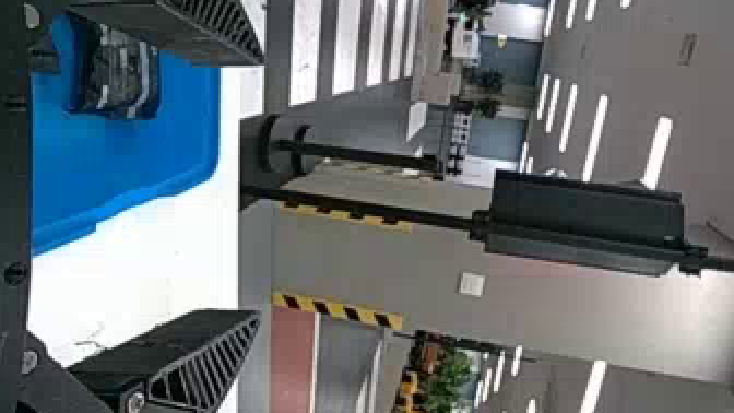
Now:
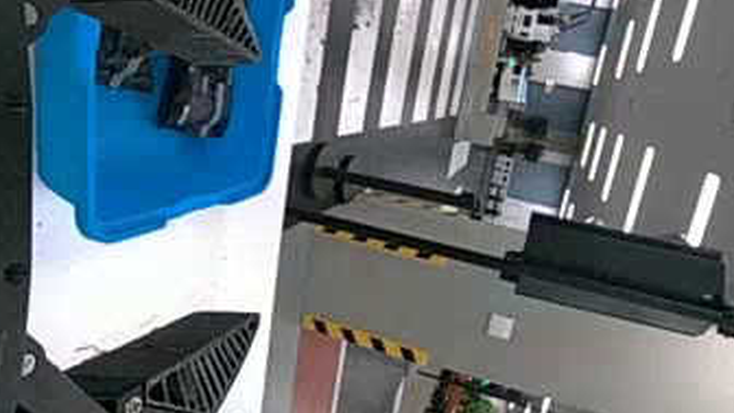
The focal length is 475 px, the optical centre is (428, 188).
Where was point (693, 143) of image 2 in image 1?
[645, 88]
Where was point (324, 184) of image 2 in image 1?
[280, 157]
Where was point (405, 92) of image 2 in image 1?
[356, 55]
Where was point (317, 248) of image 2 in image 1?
[280, 224]
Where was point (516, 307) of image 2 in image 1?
[486, 264]
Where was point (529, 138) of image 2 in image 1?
[485, 94]
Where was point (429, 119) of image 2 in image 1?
[383, 81]
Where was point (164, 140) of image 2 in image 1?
[83, 127]
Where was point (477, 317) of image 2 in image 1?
[448, 278]
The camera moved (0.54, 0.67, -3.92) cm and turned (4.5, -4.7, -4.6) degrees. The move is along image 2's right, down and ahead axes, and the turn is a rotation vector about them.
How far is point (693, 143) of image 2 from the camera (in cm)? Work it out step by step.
In image 1: (645, 88)
Lens distortion: small
With the camera's turn undone = (645, 88) rotated by (-4.5, 4.7, 4.6) degrees = (697, 143)
Shift in x = 697 - 693 = 4 px, too small to triangulate
Estimated depth ≈ 491.6 cm
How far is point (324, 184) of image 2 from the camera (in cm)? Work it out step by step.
In image 1: (280, 157)
Lens distortion: small
With the camera's turn undone = (280, 157) rotated by (-4.5, 4.7, 4.6) degrees = (324, 185)
Shift in y = 185 - 184 = 1 px, too small to triangulate
Estimated depth ≈ 279.5 cm
